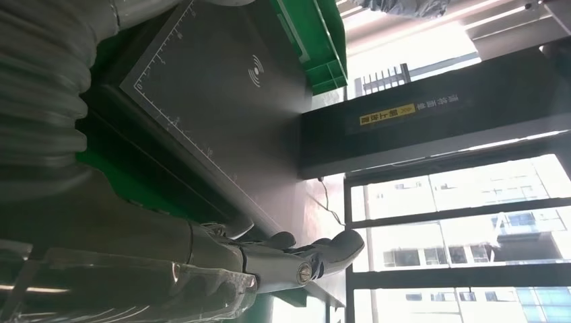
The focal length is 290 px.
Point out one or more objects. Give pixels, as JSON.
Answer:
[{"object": "plate", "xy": [223, 101]}]

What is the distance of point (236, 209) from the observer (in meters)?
0.316

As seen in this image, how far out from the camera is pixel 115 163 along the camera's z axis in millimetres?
244

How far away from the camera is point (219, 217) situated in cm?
32.5
